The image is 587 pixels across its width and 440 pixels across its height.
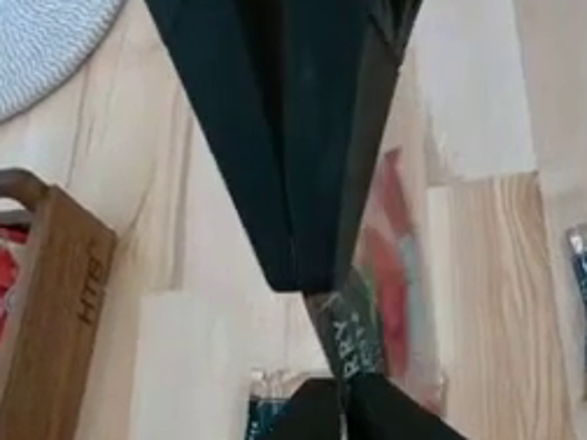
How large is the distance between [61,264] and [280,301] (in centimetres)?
9.7

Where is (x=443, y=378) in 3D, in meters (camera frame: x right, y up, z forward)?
(0.055, -0.058, 0.273)

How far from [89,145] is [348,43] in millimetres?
332

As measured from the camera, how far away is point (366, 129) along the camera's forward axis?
0.100 meters

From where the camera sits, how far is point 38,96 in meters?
0.433

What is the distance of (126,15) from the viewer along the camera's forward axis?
445 mm

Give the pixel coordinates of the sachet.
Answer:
(385, 271)

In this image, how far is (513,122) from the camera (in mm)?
316

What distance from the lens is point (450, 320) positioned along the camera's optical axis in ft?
0.931

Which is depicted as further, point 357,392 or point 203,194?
point 203,194

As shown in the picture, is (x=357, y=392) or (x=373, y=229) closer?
(x=357, y=392)

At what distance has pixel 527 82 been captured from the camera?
32.3 centimetres

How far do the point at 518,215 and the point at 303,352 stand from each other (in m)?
0.099

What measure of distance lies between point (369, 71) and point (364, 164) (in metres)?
0.012

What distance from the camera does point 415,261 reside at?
301 millimetres

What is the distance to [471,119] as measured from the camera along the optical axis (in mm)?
324

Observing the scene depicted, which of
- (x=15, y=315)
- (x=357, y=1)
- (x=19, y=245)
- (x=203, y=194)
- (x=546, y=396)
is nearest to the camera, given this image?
(x=357, y=1)

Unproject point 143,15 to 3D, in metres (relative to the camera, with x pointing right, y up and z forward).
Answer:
(-0.086, 0.116, 0.439)
